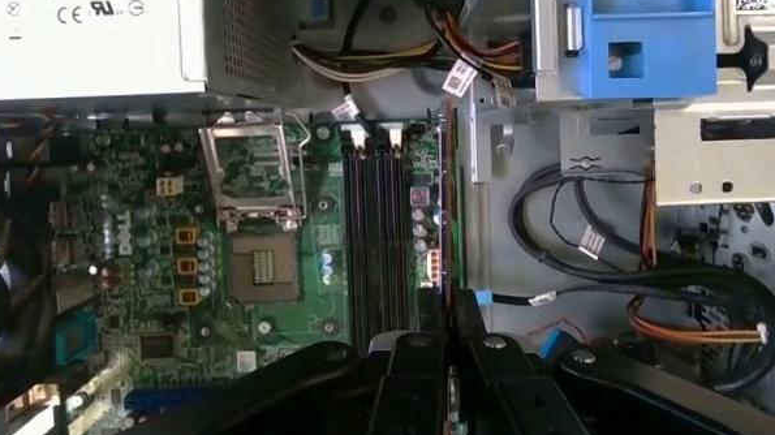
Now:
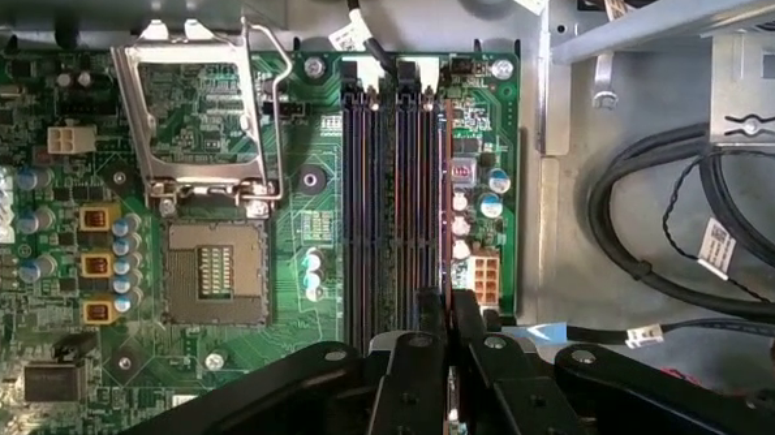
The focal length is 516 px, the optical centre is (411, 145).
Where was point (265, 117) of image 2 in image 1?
[293, 166]
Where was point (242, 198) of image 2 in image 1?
[280, 219]
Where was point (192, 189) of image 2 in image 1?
[247, 214]
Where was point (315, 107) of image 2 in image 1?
[325, 158]
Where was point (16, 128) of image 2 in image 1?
[132, 179]
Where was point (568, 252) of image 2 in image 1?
[495, 245]
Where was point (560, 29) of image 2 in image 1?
[481, 100]
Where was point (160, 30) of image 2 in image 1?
[230, 119]
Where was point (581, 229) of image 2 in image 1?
[504, 231]
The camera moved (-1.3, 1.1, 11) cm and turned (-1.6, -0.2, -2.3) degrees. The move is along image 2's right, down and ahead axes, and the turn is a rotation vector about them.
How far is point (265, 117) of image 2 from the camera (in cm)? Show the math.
In image 1: (293, 166)
Lens distortion: small
Without the rotation = (293, 166) rotated by (1.6, 0.2, 2.3) degrees = (295, 147)
Disparity in x = 295 - 265 = 30 px
Pixels from centre = 295 - 411 = -116 px
Depth = (focal length * move right - pixels from centre * move ahead) / disparity = (516 * (-1.3) - (-116) * 11) / 30 = (-670.8 - (-1276)) / 30 = 605.2 / 30 = 20.2 cm
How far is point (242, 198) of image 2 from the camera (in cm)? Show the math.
In image 1: (280, 219)
Lens distortion: small
Without the rotation = (280, 219) rotated by (1.6, 0.2, 2.3) degrees = (280, 199)
Disparity in x = 280 - 242 = 38 px
Pixels from centre = 280 - 411 = -131 px
Depth = (focal length * move right - pixels from centre * move ahead) / disparity = (516 * (-1.3) - (-131) * 11) / 38 = (-670.8 - (-1441)) / 38 = 770.2 / 38 = 20.3 cm
